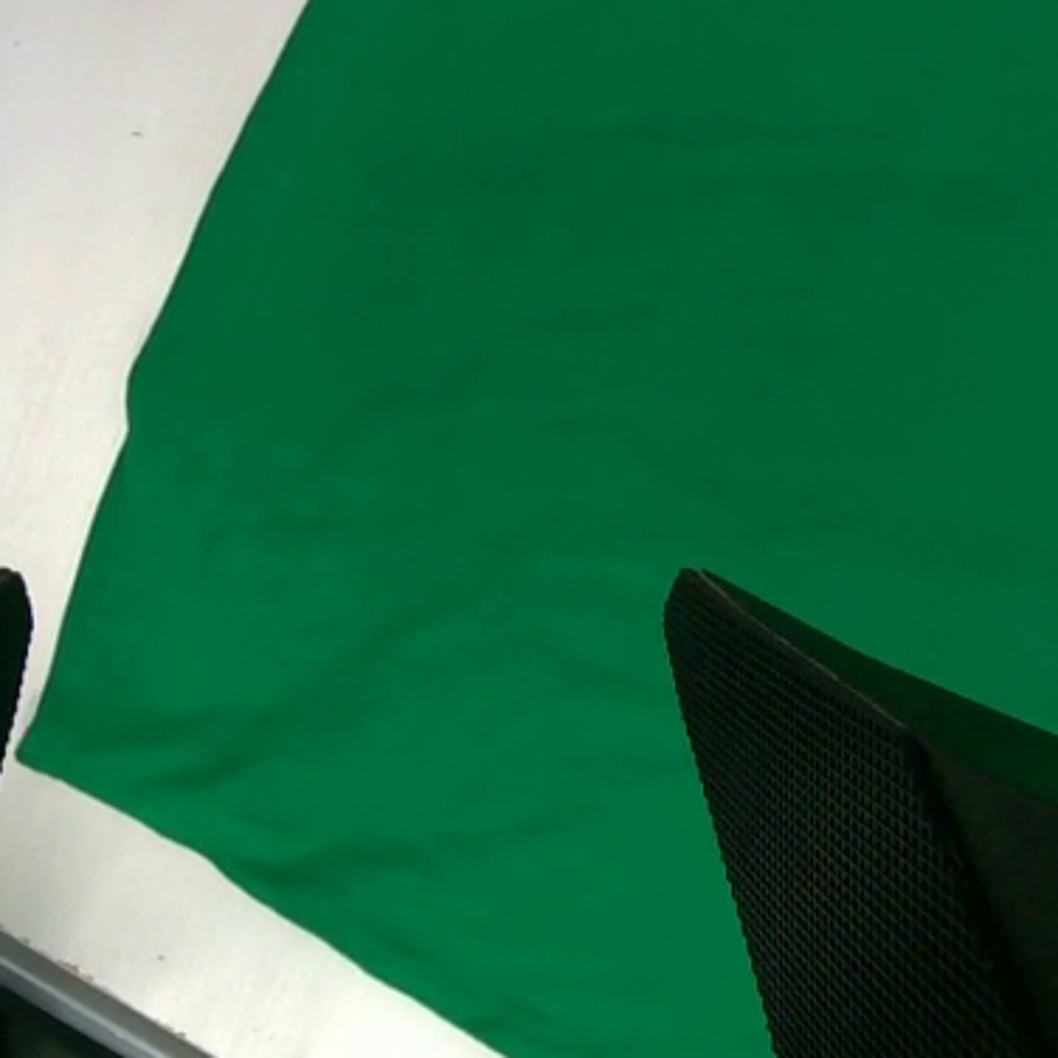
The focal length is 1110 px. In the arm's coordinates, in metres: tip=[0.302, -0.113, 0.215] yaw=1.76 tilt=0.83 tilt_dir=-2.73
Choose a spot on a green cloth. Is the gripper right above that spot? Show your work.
Green cloth: at (744, 187)
Spot straight below the gripper: (502, 482)
Offset right in the picture ≈ 0.070 m
Offset up in the picture ≈ 0.087 m
Picture right, in the arm's axes = (cos(yaw), sin(yaw)) = (cos(1.76), sin(1.76)) = (-0.188, 0.982)
Picture up, in the arm's axes = (-sin(yaw), cos(yaw)) = (-0.982, -0.188)
Move = offset right × picture right + offset up × picture up = 0.070 × (-0.188, 0.982) + 0.087 × (-0.982, -0.188) = (-0.099, 0.052) m
Target = tip + move = (0.302, -0.113) + (-0.099, 0.052) = (0.203, -0.061) m
Length of the move = √((-0.099)² + 0.052²) = 0.112 m
Lined up (within 0.02 m)? 0.112 ≥ 0.02, so no
